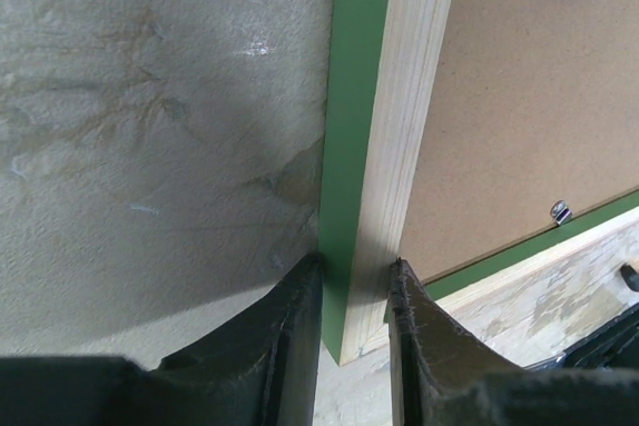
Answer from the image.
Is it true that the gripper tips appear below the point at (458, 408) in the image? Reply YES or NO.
NO
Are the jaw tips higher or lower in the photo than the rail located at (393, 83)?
lower
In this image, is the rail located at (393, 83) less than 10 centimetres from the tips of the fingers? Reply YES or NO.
YES
